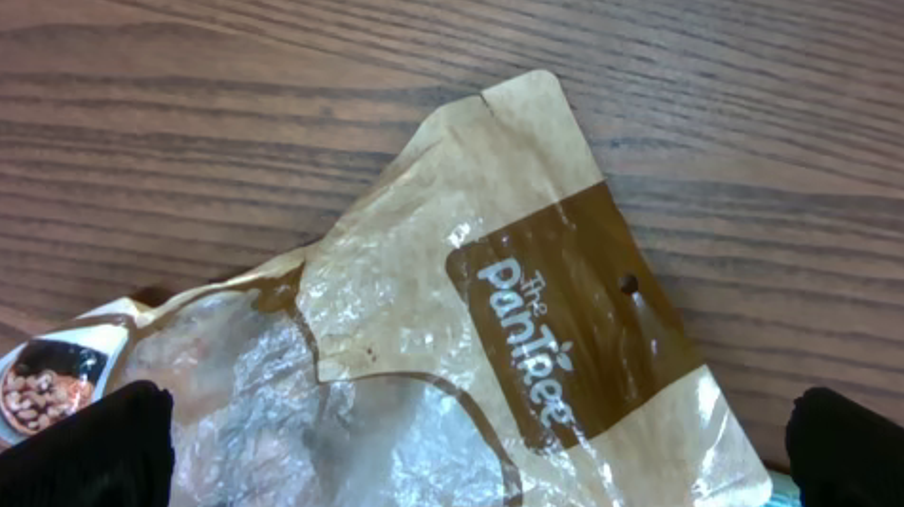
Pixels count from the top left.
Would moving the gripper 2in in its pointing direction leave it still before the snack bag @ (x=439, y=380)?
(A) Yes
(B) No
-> A
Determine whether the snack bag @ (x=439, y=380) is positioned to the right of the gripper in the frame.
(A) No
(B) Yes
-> A
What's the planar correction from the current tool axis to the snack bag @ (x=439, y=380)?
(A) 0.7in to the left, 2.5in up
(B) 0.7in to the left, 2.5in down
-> B
